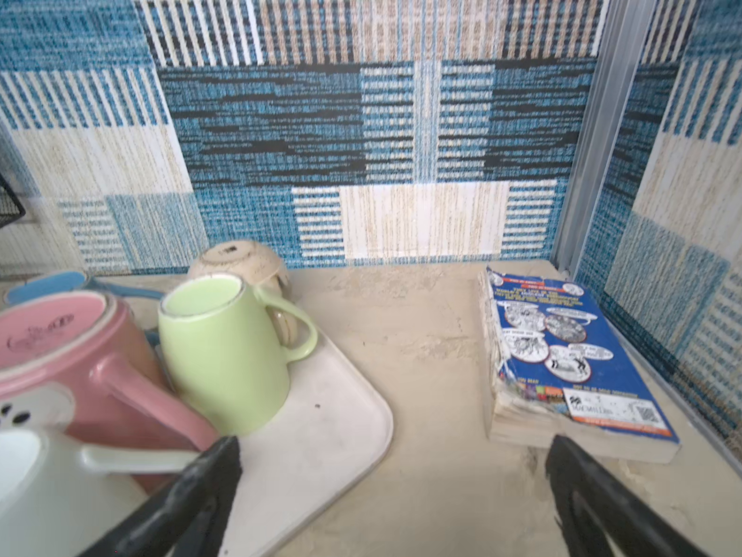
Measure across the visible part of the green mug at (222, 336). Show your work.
Physical span ≈ 12.2 cm
Edges: (171, 291), (288, 395)
Apparent span = sqrt((288 - 171)^2 + (395 - 291)^2) = 157 px
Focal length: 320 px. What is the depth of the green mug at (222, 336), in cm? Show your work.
Distance from the camera = focal length * physical span / apparent span = 320 * 12.2 / 157 = 24.9 cm
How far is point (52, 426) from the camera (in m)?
0.168
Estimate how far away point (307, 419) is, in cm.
26.9
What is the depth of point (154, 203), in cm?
46.5
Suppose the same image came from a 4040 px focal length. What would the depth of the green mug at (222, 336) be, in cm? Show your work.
Distance from the camera = focal length * physical span / apparent span = 4040 * 12.2 / 157 = 313.9 cm
